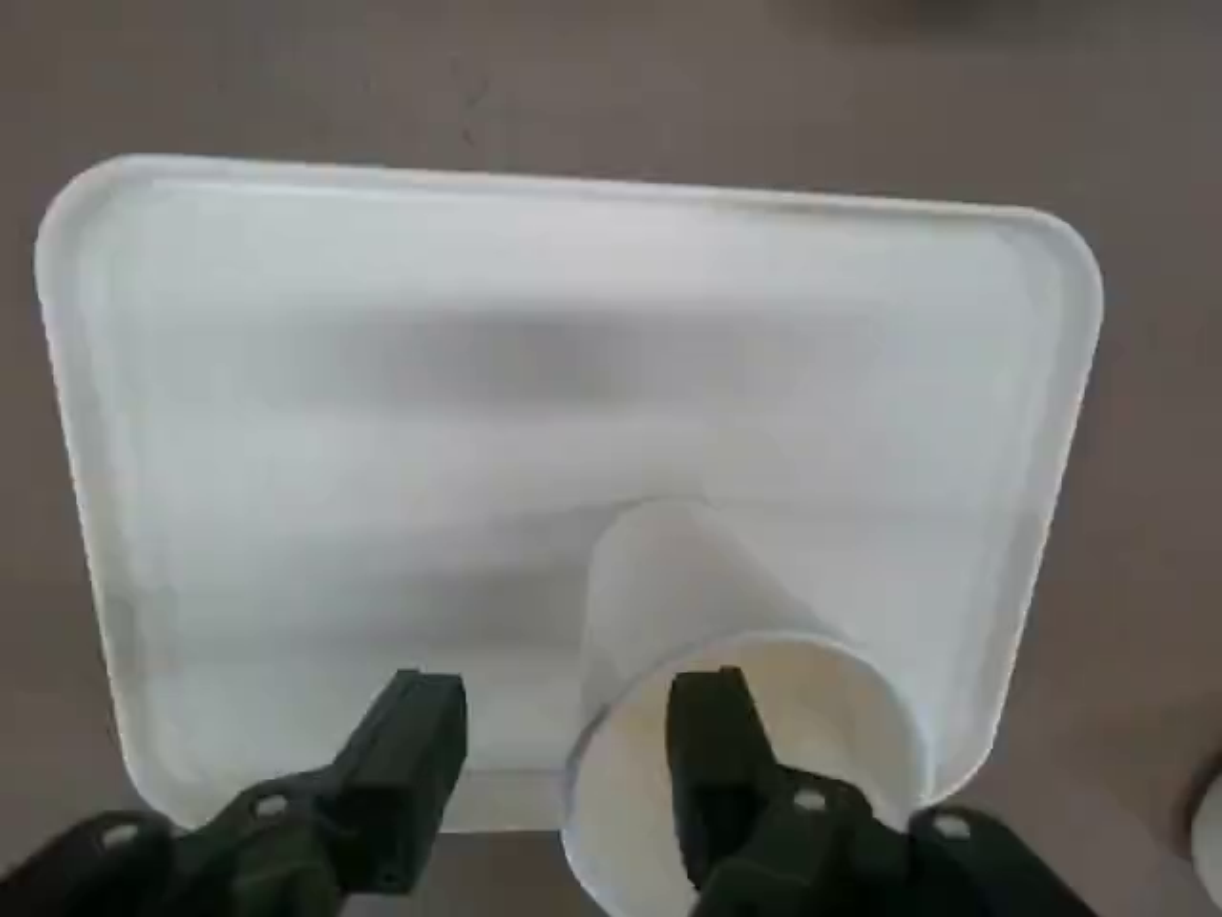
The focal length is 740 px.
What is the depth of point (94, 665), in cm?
23.9
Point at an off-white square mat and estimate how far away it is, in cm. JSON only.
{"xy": [384, 383], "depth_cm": 21.8}
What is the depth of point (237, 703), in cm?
24.4
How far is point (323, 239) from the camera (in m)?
0.204
